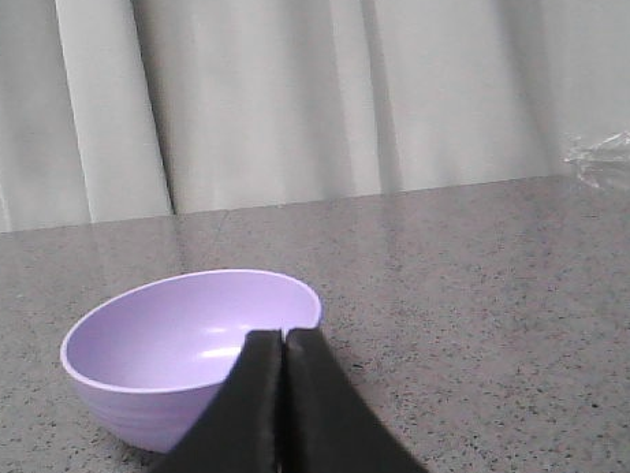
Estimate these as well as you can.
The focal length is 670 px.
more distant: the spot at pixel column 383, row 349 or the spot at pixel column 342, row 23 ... the spot at pixel column 342, row 23
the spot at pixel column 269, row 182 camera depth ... 757 mm
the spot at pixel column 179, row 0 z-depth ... 716 mm
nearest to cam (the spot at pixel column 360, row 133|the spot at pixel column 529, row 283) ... the spot at pixel column 529, row 283
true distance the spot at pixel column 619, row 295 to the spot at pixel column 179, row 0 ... 521 mm
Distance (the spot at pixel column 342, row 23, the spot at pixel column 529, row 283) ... 363 mm
